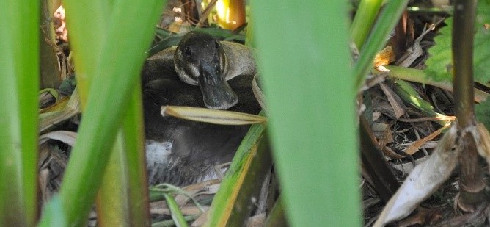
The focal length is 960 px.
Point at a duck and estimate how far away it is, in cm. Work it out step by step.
Pixel: (197, 89)
Edges: (172, 183), (215, 39)
Apparent span = √((215 - 172)² + (183 - 39)²) = 150 px
Physical span ≈ 15.0 cm
Depth = focal length · physical span / apparent span = 960 · 15.0 / 150 = 96.0 cm
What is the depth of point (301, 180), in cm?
49.6
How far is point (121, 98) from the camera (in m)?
0.580
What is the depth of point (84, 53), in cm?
63.0
